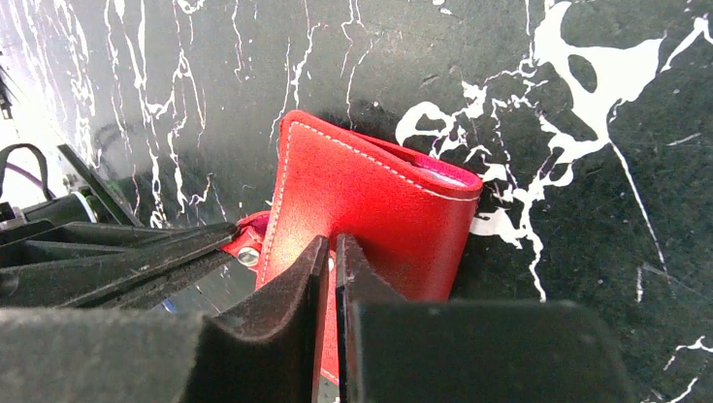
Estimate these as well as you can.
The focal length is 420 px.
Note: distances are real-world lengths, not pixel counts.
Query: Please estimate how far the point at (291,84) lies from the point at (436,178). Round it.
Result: Approximately 0.08 m.
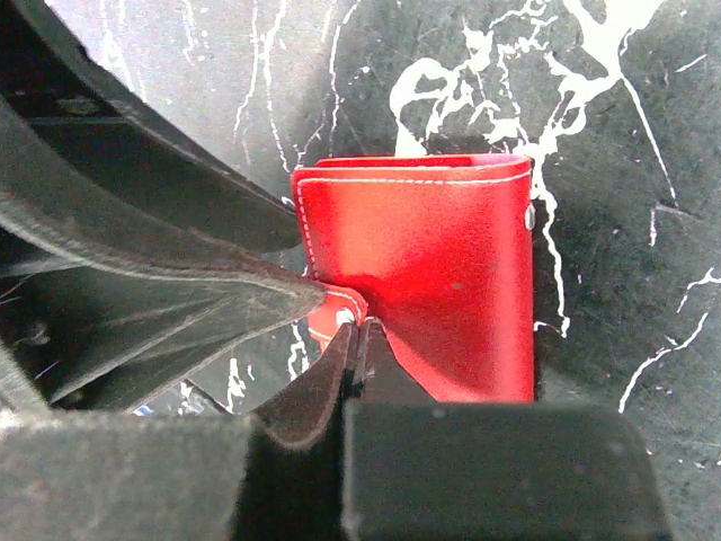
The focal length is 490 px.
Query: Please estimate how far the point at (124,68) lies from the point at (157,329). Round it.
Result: Approximately 0.14 m.
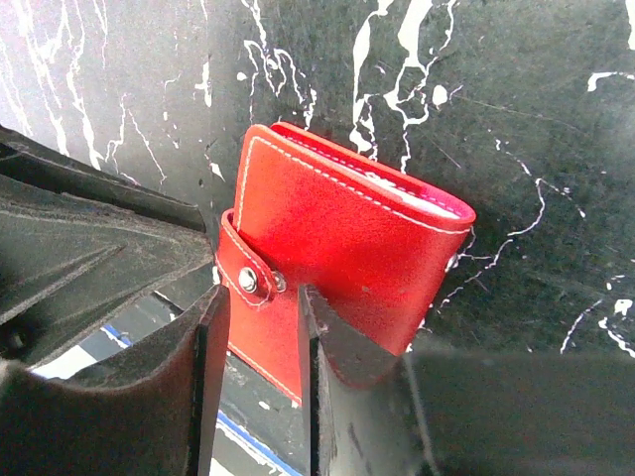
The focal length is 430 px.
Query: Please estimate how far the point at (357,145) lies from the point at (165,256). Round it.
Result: Approximately 0.08 m.
